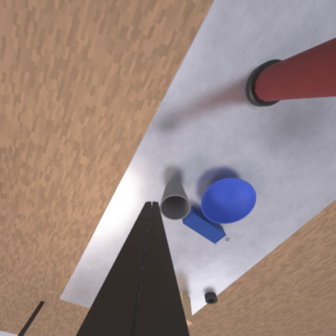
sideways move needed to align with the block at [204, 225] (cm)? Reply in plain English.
With respect to the gripper tips, the lateral displacement of the block at [204, 225] is 13.1 centimetres right.
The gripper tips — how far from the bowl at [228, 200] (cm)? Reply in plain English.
The bowl at [228, 200] sits 38.1 centimetres from the gripper's fingertips.
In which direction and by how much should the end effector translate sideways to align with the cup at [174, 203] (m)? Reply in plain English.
Measured left/right from the fingertips, the cup at [174, 203] sits 0.038 metres right.
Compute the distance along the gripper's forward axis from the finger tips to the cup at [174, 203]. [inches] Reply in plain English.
Counting only the direction the gripper points, the cup at [174, 203] is ahead of the jaw tips by 8.9 inches.
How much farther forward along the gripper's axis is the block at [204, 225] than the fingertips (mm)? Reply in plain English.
Only counting the approach direction, the block at [204, 225] is forward of the fingertip plane by 227 millimetres.
